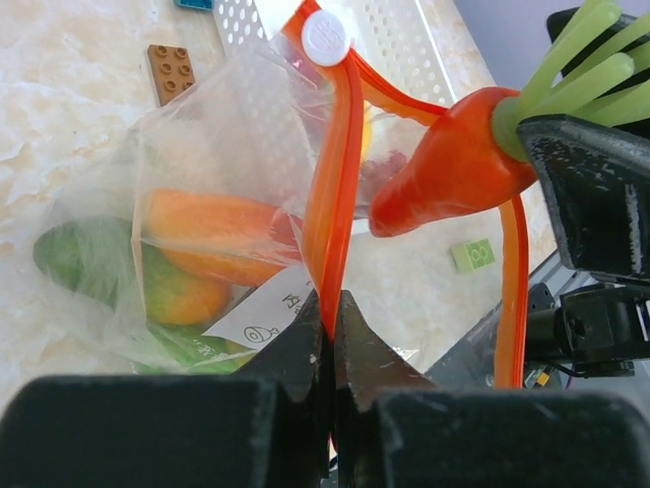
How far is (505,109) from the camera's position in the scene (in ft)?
0.42

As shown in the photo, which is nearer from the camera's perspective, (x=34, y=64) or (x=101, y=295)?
(x=101, y=295)

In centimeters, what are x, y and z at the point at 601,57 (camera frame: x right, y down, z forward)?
(7.4, -5.0, 11.5)

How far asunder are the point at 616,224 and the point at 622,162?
1.58 inches

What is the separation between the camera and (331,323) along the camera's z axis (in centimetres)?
11.0

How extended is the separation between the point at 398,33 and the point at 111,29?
293 mm

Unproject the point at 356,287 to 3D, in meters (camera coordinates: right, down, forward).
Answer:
(0.031, 0.042, 0.424)

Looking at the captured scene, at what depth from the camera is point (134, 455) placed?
31 millimetres

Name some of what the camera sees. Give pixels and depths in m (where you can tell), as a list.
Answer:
- green cucumber [76, 260]: 0.292 m
- toy carrot [448, 168]: 0.147 m
- zipper [337, 193]

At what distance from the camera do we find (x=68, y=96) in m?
0.33

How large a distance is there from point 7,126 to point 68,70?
0.211 feet

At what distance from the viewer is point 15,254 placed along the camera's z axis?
11.09 inches

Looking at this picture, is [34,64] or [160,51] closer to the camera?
[34,64]

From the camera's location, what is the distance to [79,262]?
0.959 ft

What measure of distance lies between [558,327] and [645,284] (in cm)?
32.9

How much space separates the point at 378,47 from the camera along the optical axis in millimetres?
509

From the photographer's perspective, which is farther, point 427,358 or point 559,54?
point 427,358

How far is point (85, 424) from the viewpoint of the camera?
1.27 inches
